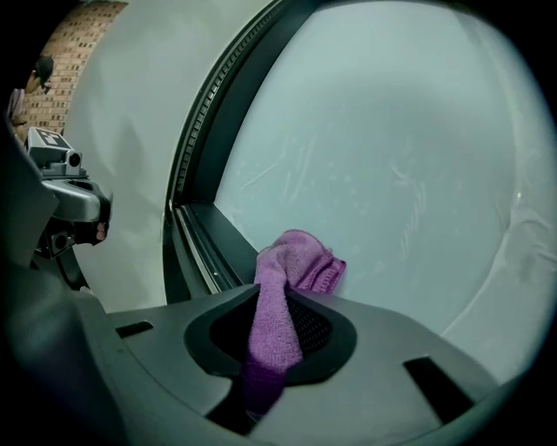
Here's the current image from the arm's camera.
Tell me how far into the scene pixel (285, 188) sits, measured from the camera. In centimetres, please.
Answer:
16.2 centimetres
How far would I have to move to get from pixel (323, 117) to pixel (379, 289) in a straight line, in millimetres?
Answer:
195 millimetres
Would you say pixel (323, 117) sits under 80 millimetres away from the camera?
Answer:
No
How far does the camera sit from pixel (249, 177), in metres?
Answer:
0.204 metres
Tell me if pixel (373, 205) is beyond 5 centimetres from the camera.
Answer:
Yes
